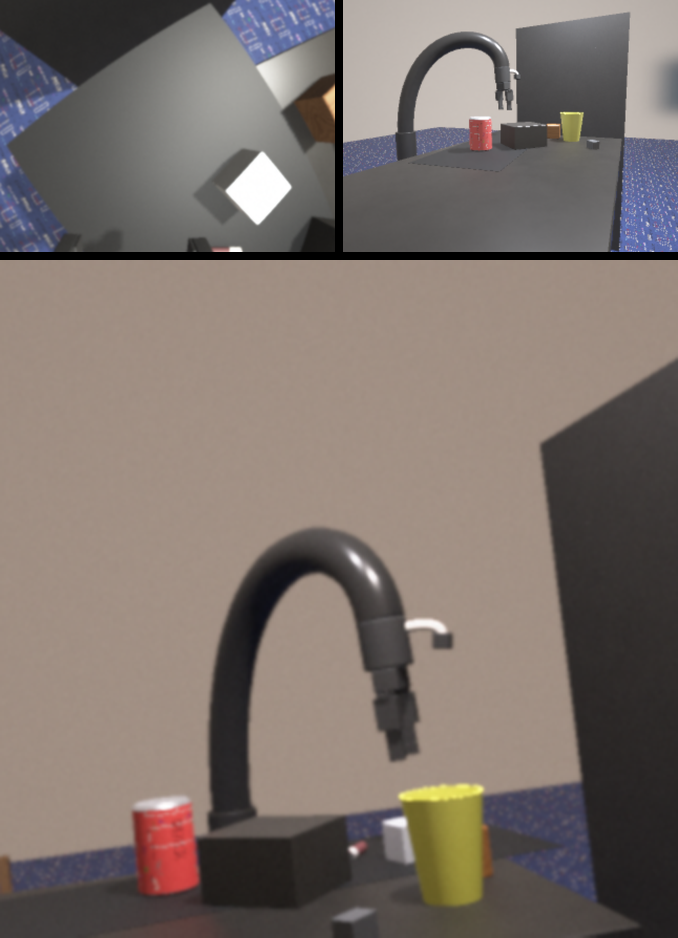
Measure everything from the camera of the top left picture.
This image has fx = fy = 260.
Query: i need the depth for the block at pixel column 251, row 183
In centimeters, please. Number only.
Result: 22.1
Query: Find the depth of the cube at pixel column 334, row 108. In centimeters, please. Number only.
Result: 22.5
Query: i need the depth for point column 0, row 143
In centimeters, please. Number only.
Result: 83.9
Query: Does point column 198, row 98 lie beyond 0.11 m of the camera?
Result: yes
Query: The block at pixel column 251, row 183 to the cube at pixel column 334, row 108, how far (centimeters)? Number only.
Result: 11.4
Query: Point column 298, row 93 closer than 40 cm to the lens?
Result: yes
